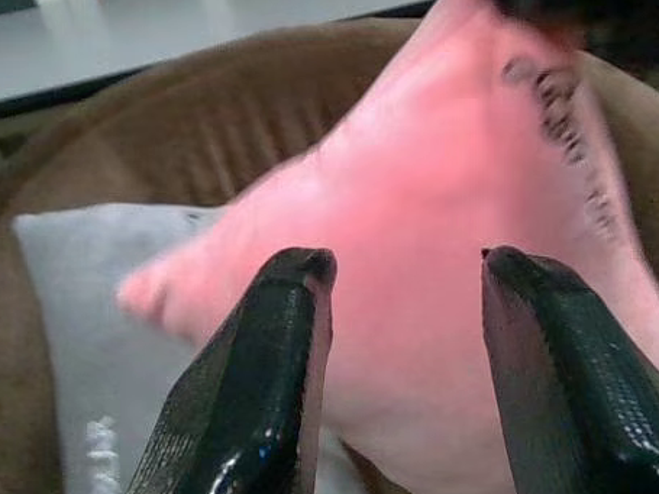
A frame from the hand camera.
For this image, determine the depth of point <526, 12>.
0.261 m or so.
Which of point <210, 283> or point <186, 193> is the shorter distance from the camera?
Point <210, 283>, by the look of it.
which one closer to camera, point <77, 394> or point <271, 216>?
Looks like point <271, 216>.
How much distance separates the camera from point <284, 176>?
Somewhere near 0.330 m.
Distance of point <552, 183> from the lens?
Approximately 0.295 m.
